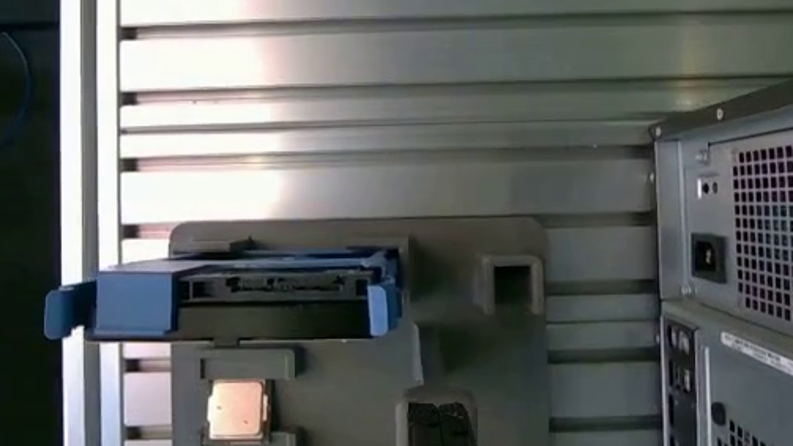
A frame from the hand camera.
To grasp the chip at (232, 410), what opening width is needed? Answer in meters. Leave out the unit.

0.034

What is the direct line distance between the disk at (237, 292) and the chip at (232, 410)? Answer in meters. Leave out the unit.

0.166

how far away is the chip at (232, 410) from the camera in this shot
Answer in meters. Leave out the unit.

0.347

